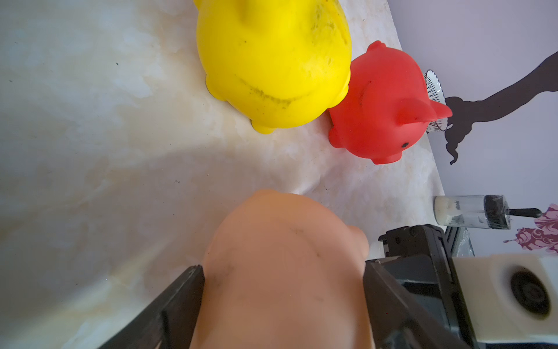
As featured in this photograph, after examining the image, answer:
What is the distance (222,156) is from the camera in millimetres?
168

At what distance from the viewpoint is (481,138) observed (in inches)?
19.51

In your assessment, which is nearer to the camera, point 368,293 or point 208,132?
point 368,293

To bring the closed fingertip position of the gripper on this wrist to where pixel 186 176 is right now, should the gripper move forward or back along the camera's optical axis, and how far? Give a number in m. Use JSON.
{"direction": "forward", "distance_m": 0.054}

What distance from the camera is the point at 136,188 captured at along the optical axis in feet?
0.427

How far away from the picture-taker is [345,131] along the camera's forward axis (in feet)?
0.739

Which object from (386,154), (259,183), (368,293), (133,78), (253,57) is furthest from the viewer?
(386,154)

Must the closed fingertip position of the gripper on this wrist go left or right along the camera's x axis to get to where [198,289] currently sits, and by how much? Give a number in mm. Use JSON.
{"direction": "left", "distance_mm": 39}

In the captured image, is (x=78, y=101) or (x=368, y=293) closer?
(x=368, y=293)

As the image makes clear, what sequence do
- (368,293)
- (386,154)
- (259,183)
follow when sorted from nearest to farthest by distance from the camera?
(368,293), (259,183), (386,154)

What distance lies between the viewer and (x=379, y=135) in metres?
0.203

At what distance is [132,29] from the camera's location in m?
0.140

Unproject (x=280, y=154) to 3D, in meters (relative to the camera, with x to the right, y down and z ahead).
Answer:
(0.000, -0.013, 0.207)

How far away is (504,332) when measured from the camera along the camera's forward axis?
120 millimetres

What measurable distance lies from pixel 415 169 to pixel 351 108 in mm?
310

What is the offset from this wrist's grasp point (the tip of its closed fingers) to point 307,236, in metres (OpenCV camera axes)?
(0.013, -0.018, 0.003)

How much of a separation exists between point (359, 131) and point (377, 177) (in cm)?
14.3

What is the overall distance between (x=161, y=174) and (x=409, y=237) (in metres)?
0.215

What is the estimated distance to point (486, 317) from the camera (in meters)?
0.131

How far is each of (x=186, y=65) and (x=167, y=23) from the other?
3.2 cm

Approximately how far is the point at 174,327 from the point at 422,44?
67.4 cm

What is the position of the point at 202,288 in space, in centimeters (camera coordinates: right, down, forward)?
(-3.9, 5.6, 9.6)

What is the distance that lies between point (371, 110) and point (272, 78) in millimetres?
125

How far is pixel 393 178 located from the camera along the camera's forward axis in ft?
1.172

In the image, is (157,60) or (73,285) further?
(157,60)

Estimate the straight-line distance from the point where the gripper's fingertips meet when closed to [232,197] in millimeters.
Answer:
89

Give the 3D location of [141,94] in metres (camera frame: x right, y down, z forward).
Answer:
(-0.099, -0.048, 0.139)
